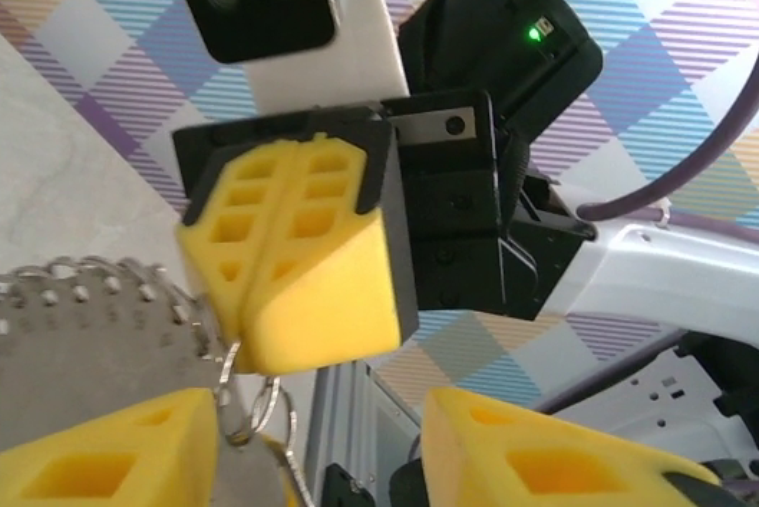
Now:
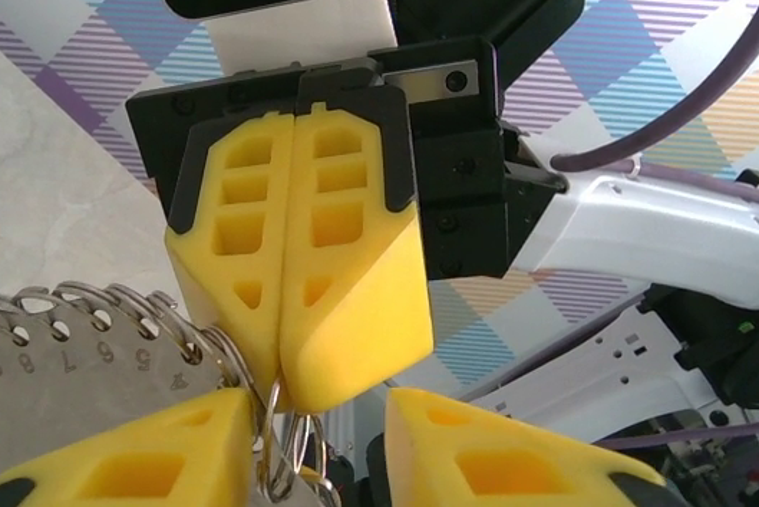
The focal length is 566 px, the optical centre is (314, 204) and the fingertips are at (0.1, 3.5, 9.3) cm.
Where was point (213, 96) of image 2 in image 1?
[243, 130]
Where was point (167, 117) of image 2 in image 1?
[205, 147]
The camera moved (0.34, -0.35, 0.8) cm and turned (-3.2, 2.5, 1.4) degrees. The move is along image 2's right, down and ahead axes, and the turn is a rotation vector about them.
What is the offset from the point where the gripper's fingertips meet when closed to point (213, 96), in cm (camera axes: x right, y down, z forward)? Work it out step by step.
In image 1: (243, 130)
Lens distortion: small
With the camera's turn undone = (243, 130) rotated by (3.2, -2.5, -1.4) degrees = (215, 99)
Shift in y = 99 − 96 = 3 px, too small to triangulate
Depth ≈ 15.1 cm
Right of the camera = (x − centre x) × depth / focal length = (213 − 314) × 15.1 / 566 = -2.7 cm
Down from the camera = (y − centre y) × depth / focal length = (96 − 204) × 15.1 / 566 = -2.9 cm
From the fingertips = (right, down, depth) − fingertips = (-2.7, -2.9, 15.1) − (0.1, 3.5, 9.3) = (-2.8, -6.4, 5.8) cm
Would the fingertips close on that exact spot? no
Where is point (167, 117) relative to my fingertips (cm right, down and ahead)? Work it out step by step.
In image 1: (205, 147)
Lens distortion: small
With the camera's turn undone = (205, 147) rotated by (3.2, -2.5, -1.4) degrees = (176, 117)
Shift in x = 176 − 167 = 9 px, too small to triangulate
Depth ≈ 15.3 cm
Right of the camera = (x − centre x) × depth / focal length = (167 − 314) × 15.3 / 566 = -4.0 cm
Down from the camera = (y − centre y) × depth / focal length = (117 − 204) × 15.3 / 566 = -2.4 cm
From the fingertips = (right, down, depth) − fingertips = (-4.0, -2.4, 15.3) − (0.1, 3.5, 9.3) = (-4.1, -5.9, 6.0) cm
Would the fingertips close on that exact spot? no
